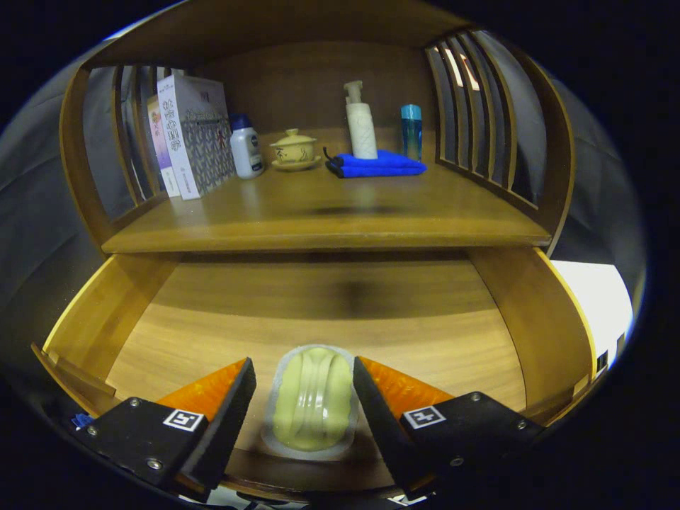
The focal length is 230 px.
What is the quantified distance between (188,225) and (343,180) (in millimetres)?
205

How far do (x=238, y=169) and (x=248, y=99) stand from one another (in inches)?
8.59

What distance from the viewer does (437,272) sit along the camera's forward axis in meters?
0.295

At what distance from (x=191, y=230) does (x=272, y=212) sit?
84mm

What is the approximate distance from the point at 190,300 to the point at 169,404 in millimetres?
224

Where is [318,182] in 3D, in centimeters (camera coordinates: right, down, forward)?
(-2.6, -11.2, 29.8)

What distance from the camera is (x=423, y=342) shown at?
0.683 ft

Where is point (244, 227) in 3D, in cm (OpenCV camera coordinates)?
(-8.3, -2.9, 19.0)

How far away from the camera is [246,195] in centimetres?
26.7

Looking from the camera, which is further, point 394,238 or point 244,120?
point 244,120

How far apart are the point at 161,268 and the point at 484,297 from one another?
0.463 m

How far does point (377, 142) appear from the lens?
429 mm

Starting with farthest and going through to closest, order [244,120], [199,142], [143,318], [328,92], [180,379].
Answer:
[328,92] → [244,120] → [199,142] → [143,318] → [180,379]

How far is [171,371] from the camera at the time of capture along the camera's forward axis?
16.3 centimetres

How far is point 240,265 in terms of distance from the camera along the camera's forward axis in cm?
31.0

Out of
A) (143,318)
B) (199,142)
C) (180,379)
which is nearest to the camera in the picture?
(180,379)

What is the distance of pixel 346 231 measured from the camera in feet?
0.574

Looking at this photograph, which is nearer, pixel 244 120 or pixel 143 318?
pixel 143 318

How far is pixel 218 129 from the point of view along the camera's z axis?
1.007 ft

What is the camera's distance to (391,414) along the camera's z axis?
7.3 centimetres

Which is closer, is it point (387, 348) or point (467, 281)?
point (387, 348)

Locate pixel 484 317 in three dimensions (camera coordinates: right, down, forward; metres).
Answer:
(0.176, 0.081, 0.229)

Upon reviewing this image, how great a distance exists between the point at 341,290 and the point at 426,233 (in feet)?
0.442
